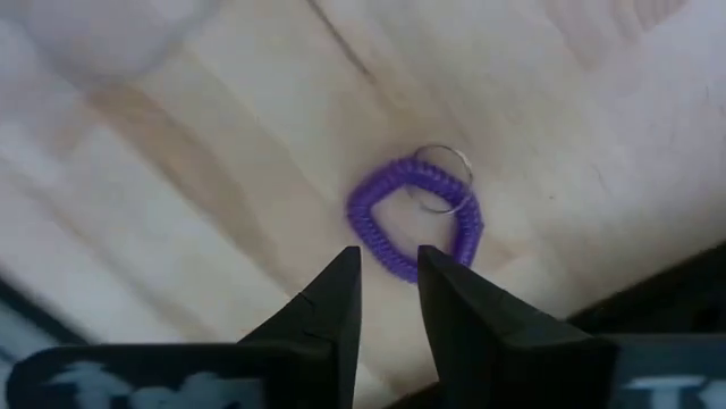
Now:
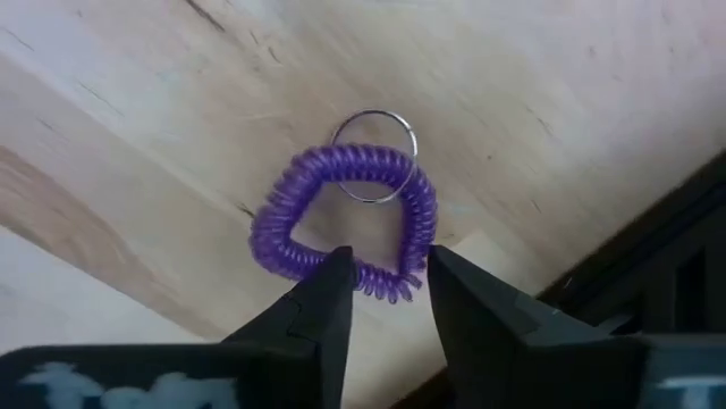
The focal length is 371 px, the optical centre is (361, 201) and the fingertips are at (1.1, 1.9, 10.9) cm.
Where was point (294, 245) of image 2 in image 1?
[374, 233]
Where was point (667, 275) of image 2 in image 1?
[685, 318]
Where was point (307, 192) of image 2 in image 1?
[383, 191]
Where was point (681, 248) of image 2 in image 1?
[701, 298]
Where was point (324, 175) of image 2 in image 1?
[399, 181]
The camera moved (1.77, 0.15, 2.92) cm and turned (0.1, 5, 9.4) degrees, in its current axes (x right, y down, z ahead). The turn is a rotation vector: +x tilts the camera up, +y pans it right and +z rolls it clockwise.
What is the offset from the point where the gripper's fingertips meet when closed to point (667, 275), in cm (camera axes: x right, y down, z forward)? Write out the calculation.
Same point in image 1: (685, 318)
Lens distortion: small, but the parallax is too slight for a reliable depth
Estimated depth ≈ 9.8 cm
Right of the camera = (x - centre x) · depth / focal length = (667 - 361) · 9.8 / 371 = 8.1 cm
Down from the camera = (y - centre y) · depth / focal length = (275 - 201) · 9.8 / 371 = 2.0 cm
From the fingertips = (right, down, depth) - fingertips = (8.1, 2.0, 9.8) - (1.1, 1.9, 10.9) = (7.0, 0.1, -1.1) cm
Between the fingers? no
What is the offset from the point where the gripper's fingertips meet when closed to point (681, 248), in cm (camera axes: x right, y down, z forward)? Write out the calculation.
Same point in image 1: (701, 298)
Lens distortion: small, but the parallax is too slight for a reliable depth
Estimated depth ≈ 10.0 cm
Right of the camera = (x - centre x) · depth / focal length = (681 - 361) · 10.0 / 371 = 8.6 cm
Down from the camera = (y - centre y) · depth / focal length = (248 - 201) · 10.0 / 371 = 1.3 cm
From the fingertips = (right, down, depth) - fingertips = (8.6, 1.3, 10.0) - (1.1, 1.9, 10.9) = (7.5, -0.6, -0.9) cm
Between the fingers? no
